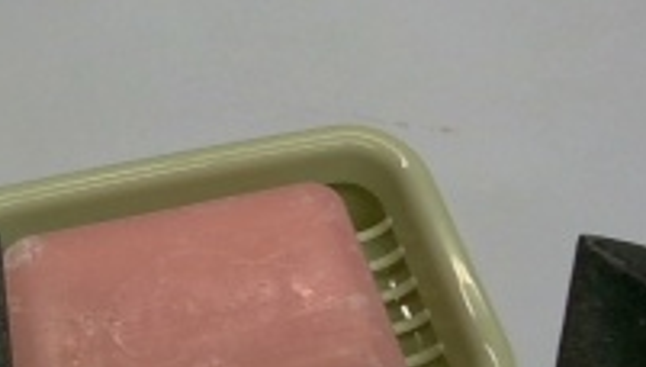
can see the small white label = NO
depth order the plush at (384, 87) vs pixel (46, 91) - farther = not visible
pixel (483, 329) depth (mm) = 155
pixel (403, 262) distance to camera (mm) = 177
